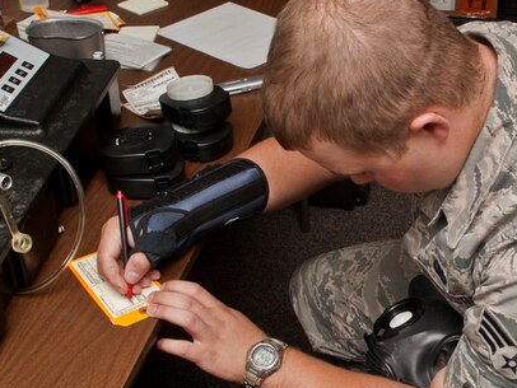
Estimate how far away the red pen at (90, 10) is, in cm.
177.3
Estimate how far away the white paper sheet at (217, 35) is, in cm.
170.1
